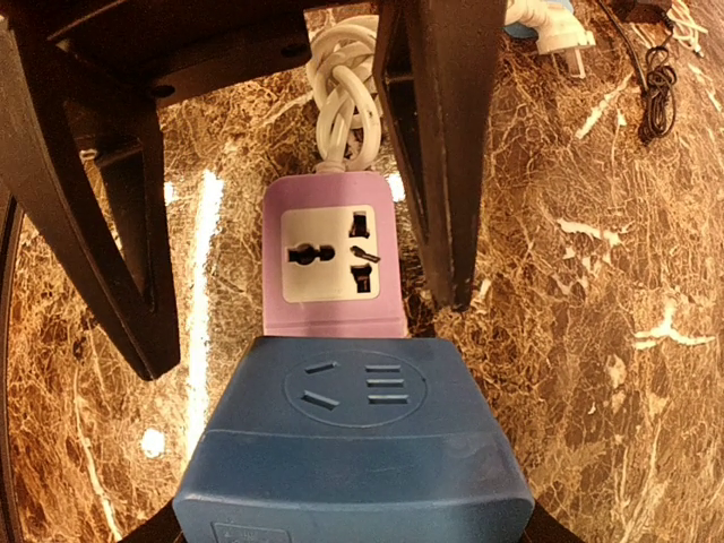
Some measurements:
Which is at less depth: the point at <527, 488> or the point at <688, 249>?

point at <527, 488>

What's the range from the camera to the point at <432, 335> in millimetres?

161

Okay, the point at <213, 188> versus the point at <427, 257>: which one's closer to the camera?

point at <427, 257>

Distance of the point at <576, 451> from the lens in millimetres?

149

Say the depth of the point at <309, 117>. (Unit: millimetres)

180

